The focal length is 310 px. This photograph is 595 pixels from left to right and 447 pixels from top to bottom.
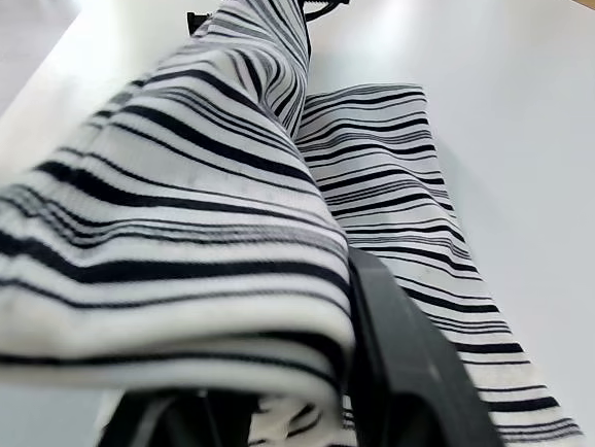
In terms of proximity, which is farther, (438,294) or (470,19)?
(470,19)

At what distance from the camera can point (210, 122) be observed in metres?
0.086

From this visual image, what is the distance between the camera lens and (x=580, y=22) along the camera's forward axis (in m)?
0.396

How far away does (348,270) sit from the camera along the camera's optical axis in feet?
0.223

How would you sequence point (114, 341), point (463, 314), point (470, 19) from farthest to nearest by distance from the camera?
point (470, 19)
point (463, 314)
point (114, 341)

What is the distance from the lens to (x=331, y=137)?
0.718ft

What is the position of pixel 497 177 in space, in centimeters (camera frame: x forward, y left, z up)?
(20.6, -13.3, 3.0)

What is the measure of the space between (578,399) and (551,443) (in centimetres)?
2.7

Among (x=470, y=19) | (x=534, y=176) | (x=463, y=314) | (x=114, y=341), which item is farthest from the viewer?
(x=470, y=19)

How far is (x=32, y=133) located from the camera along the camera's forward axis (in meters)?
0.237

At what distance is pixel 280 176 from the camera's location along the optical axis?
0.084 m

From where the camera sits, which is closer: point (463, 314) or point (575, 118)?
point (463, 314)

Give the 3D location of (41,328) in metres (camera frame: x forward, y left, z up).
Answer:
(0.064, 0.052, -0.021)

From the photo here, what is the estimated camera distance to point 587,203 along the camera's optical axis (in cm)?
19.1

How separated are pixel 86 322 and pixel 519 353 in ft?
0.493

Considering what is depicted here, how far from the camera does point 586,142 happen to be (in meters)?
0.232

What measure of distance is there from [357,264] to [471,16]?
0.475 meters

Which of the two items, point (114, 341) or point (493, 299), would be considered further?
point (493, 299)

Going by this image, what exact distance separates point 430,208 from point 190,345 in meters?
0.144

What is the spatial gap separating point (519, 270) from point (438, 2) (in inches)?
16.83

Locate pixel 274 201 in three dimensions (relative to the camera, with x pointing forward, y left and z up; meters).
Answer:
(0.076, 0.006, 0.005)

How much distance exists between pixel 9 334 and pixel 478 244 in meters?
0.186

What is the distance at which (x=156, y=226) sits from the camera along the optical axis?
0.068 meters
